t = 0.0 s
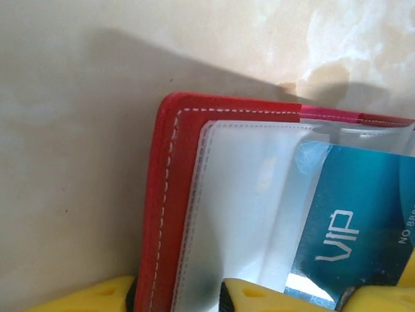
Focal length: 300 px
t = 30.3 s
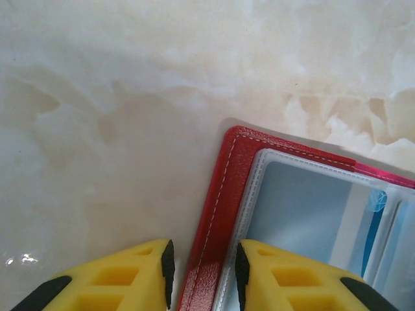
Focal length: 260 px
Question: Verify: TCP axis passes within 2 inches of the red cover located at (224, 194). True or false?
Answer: true

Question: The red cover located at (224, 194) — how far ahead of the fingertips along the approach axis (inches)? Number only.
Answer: 0.4

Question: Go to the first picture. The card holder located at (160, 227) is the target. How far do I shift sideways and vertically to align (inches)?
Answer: left 0.2; up 1.2

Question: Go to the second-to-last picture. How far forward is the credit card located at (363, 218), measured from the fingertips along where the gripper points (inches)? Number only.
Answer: 0.8

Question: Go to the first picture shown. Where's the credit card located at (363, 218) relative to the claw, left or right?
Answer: right

